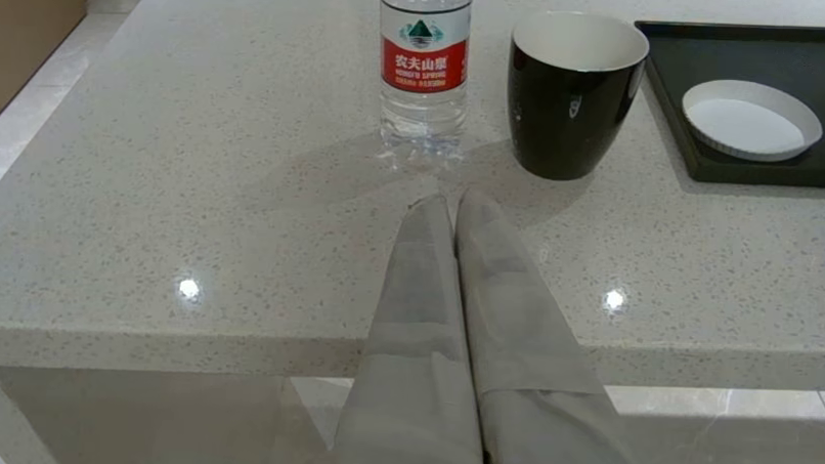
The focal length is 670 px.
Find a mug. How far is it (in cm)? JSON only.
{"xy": [578, 52], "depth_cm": 48.2}
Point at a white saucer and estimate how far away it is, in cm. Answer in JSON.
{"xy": [751, 121], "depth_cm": 53.7}
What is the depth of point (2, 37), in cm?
209.0
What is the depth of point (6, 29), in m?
2.116
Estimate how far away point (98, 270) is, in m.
0.418
